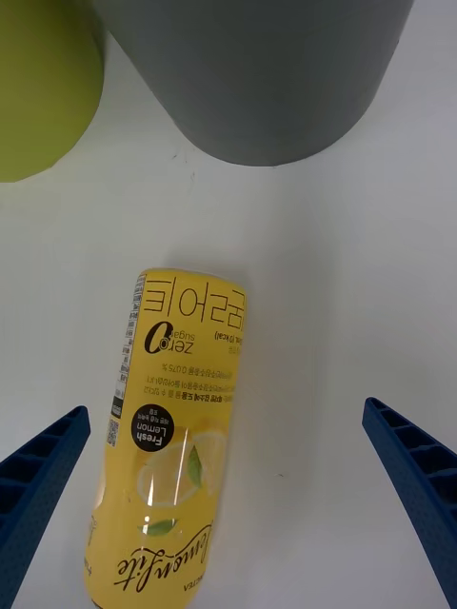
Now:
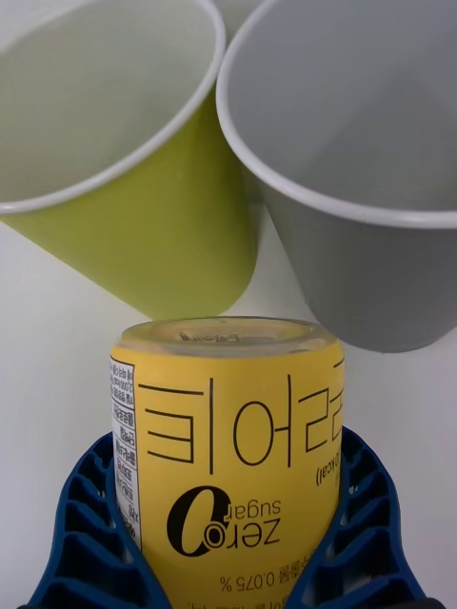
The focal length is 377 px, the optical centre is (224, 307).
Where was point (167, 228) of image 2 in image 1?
out of view
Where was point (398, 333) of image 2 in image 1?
[273, 116]
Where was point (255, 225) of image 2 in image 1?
[100, 32]
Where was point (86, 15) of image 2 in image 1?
out of view
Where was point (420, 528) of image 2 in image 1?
[324, 372]
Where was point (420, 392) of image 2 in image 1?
[320, 212]
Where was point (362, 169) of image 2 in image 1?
out of view
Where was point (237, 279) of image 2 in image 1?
[69, 97]
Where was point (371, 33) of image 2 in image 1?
out of view
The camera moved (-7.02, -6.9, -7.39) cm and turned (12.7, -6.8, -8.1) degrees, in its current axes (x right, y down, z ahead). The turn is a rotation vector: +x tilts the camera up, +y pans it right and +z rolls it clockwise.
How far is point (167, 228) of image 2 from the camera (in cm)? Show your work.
Same point in image 1: out of view, so can't triangulate
Depth ≈ 24.2 cm
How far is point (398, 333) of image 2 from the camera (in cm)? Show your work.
Same point in image 1: (273, 116)
Lens distortion: small
With the camera's turn undone = (273, 116) rotated by (-12.7, 6.8, 8.1) degrees = (333, 219)
Disparity in y = 219 - 333 = -114 px
Pixels from centre = 219 - 307 = -88 px
Depth = (focal length × move down - pixels from centre × move ahead) / disparity = (377 × (-6.9) - (-88) × (-7.39)) / (-114) = (-2601.3 - 650.32) / (-114) = -3251.62 / (-114) = 28.5 cm
